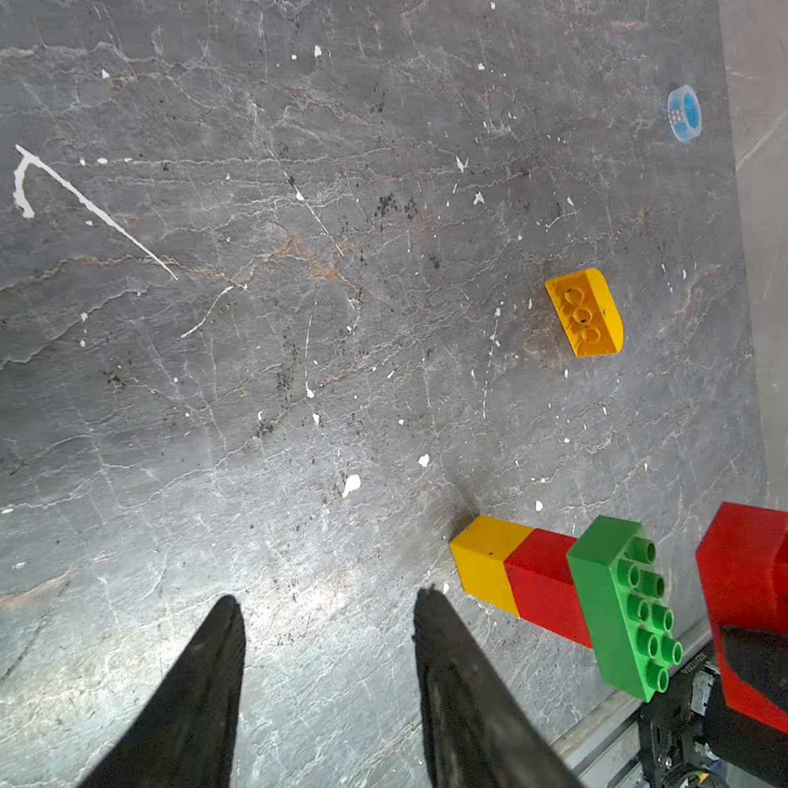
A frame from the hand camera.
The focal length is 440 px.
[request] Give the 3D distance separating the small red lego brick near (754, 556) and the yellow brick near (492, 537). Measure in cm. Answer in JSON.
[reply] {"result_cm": 12.2}
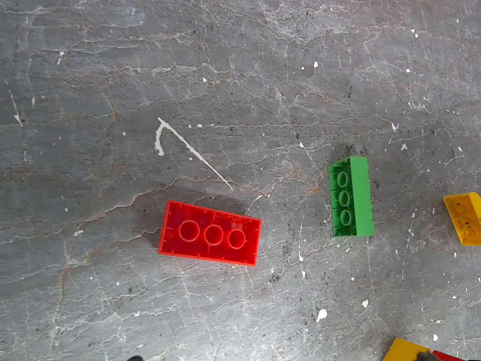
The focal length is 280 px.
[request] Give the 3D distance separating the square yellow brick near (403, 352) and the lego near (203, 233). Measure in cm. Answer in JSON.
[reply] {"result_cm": 21.5}
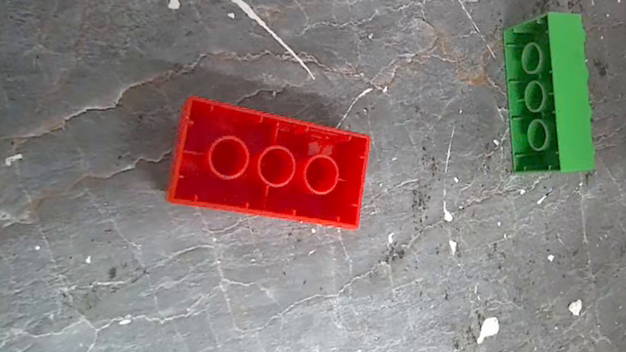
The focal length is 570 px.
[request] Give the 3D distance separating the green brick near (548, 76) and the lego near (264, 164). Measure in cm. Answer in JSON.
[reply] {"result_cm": 12.8}
